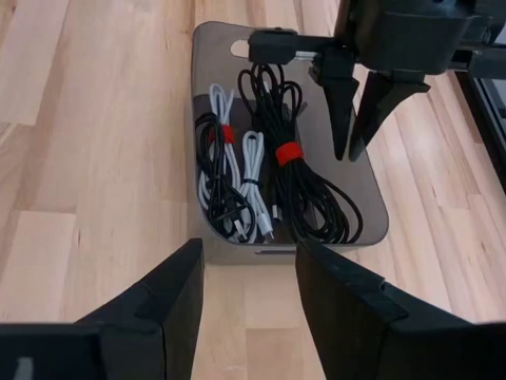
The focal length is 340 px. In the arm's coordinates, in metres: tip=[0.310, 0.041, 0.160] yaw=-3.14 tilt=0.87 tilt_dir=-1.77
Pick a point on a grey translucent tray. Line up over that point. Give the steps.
Grey translucent tray: at (218, 64)
Spot straight below the gripper: (183, 322)
Gap right in the image ≈ 0.011 m
Gap up in the image ≈ 0.214 m
Image right, in the arm's axes = (cos(yaw), sin(yaw)) = (cos(-3.14), sin(-3.14)) = (-1.000, -0.002)
Image up, in the arm's axes = (-sin(yaw), cos(yaw)) = (0.002, -1.000)
Move = gap right × image right + gap up × image up = 0.011 × (-1.000, -0.002) + 0.214 × (0.002, -1.000) = (-0.011, -0.214) m
Goal = tip + move = (0.310, 0.041) + (-0.011, -0.214) = (0.299, -0.173) m
Length of the move = √((-0.011)² + (-0.214)²) = 0.214 m
Already lined up (within 0.02 m)? 0.214 ≥ 0.02, so no
